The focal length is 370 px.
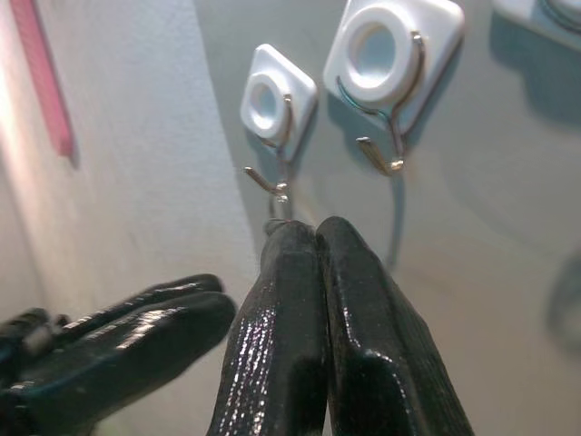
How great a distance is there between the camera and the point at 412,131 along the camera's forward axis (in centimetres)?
12.6

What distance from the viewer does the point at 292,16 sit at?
0.148m

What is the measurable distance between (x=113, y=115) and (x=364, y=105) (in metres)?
0.321

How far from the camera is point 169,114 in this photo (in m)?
0.263

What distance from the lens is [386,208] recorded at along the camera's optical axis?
0.461ft

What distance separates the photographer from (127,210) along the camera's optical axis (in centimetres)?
41.0

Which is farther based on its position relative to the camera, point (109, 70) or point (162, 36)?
point (109, 70)

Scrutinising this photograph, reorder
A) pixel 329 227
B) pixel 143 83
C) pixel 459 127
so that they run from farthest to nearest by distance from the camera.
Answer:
pixel 143 83 > pixel 459 127 > pixel 329 227

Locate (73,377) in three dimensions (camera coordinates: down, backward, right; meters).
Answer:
(0.051, -0.118, -0.070)

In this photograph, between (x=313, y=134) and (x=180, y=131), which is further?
(x=180, y=131)

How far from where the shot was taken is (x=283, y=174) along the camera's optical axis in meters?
0.174

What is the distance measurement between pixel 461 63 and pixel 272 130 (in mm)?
81

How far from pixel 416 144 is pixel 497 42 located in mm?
37

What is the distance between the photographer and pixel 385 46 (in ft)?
0.384

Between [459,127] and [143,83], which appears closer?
[459,127]

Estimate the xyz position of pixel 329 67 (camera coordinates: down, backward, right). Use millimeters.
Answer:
(-55, -135, 15)

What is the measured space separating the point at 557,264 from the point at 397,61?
2.92 inches

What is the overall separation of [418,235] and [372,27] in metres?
0.072

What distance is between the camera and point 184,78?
0.756 feet

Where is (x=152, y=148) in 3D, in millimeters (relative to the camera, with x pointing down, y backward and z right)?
(-57, -304, -114)

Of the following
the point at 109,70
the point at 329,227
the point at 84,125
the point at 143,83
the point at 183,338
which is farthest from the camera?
the point at 84,125

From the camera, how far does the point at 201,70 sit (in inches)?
8.30

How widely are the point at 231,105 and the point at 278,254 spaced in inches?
5.47
